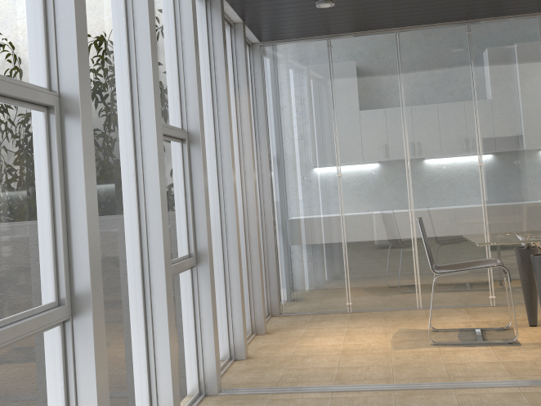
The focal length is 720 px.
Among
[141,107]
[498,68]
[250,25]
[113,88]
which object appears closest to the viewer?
[113,88]

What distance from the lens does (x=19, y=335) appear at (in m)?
2.27

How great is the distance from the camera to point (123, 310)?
3.28 m

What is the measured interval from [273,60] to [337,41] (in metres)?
0.66

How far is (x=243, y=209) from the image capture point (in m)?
6.26

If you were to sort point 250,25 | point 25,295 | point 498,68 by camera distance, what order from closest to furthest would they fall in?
1. point 25,295
2. point 250,25
3. point 498,68

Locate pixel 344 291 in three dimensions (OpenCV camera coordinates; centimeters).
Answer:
(71, 85, 706)

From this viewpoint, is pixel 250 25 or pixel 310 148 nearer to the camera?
pixel 250 25

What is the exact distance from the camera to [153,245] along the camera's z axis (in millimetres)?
3553

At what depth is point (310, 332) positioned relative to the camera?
6.22 metres

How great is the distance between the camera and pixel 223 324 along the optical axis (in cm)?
524

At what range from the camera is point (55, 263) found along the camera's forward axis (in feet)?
8.57

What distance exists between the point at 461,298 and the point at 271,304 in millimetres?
1807

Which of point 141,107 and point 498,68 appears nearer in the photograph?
point 141,107

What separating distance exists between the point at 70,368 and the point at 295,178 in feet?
15.3

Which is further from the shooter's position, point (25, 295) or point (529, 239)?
point (529, 239)

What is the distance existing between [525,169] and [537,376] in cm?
290

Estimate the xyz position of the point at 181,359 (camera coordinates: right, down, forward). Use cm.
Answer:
(-50, 88, 414)

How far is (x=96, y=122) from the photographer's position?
3089mm

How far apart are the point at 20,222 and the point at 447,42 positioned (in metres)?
5.39

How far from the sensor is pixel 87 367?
2.65 metres

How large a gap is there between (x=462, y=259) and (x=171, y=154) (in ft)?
12.2

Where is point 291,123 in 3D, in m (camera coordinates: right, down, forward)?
(0.21, -0.79, 7.14)
